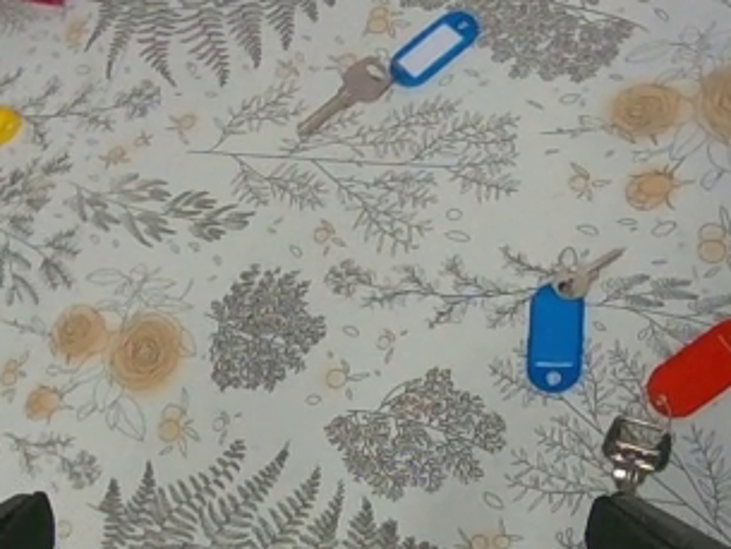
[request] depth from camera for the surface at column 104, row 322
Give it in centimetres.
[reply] It's about 45.6 cm away.
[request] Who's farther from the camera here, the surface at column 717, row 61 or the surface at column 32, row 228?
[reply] The surface at column 32, row 228 is the farther one.
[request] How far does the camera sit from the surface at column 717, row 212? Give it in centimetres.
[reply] 39.7 cm or so.
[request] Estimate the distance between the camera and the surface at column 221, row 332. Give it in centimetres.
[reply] I'd estimate 43.6 cm.
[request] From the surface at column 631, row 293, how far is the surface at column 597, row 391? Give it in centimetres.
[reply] About 4.5 cm.
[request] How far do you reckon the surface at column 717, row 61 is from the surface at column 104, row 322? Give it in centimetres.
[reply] I'd say 30.5 cm.
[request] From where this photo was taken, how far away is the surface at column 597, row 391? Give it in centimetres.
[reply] It's roughly 37.6 cm from the lens.
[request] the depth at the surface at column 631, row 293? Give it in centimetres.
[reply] Estimated at 39.1 cm.
